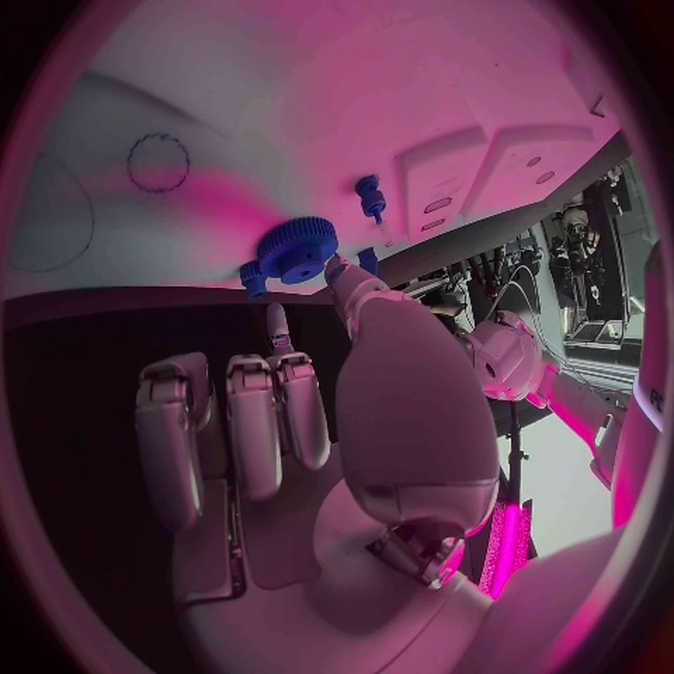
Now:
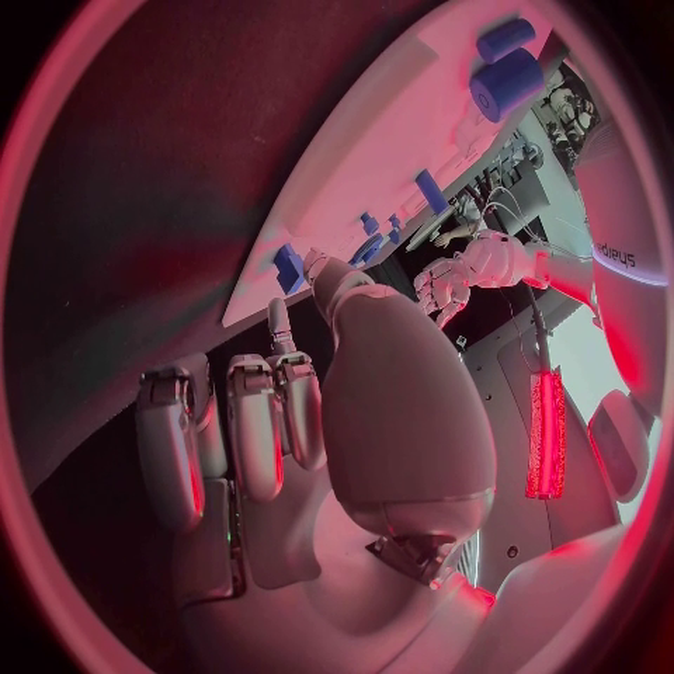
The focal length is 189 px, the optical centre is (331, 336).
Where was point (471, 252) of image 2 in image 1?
[493, 339]
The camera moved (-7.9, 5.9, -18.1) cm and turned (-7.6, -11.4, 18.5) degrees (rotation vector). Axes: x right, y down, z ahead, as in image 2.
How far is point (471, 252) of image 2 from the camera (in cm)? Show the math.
In image 1: (493, 339)
Lens distortion: too large to triangulate
Estimated depth ≈ 32.0 cm
